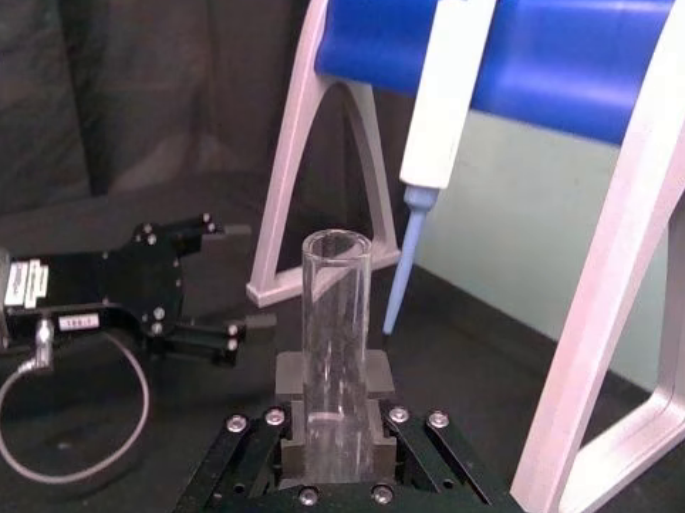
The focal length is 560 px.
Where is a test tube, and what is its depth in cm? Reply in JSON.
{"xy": [328, 266], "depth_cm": 12.9}
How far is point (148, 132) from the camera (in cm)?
76.7
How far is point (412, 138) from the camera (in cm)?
31.7
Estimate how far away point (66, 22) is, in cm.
66.1
